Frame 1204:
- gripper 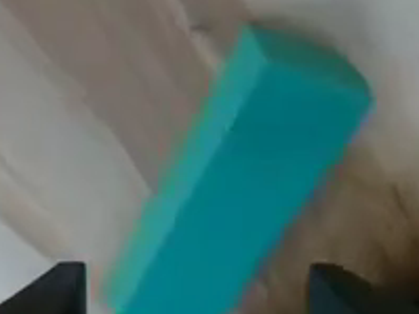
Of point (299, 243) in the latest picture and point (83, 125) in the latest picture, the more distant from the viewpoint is point (299, 243) in the latest picture.
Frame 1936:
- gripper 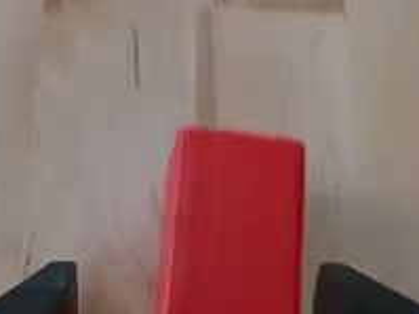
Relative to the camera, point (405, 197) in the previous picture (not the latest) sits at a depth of 161 millimeters.
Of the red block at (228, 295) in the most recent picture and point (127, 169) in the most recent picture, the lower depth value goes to the red block at (228, 295) in the most recent picture.
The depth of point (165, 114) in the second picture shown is 184 millimeters.
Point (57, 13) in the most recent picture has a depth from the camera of 190 millimeters.
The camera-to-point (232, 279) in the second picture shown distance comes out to 143 millimeters.
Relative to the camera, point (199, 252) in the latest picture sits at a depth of 144 millimeters.
